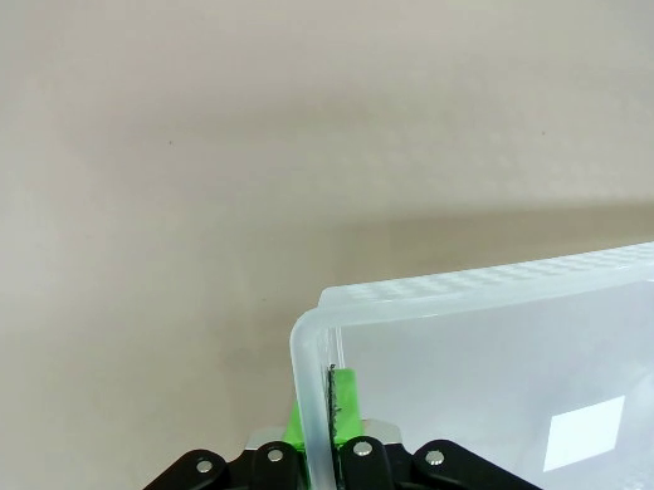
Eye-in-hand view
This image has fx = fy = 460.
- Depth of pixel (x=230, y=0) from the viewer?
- Around 19.4 cm
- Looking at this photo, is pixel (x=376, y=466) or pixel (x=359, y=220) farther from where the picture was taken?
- Pixel (x=359, y=220)
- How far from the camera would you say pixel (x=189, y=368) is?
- Around 22.2 cm
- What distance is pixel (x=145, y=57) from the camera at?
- Around 20.0 cm
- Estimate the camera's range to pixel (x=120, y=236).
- Around 21.4 cm
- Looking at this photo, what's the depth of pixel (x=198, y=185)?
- Around 20.9 cm
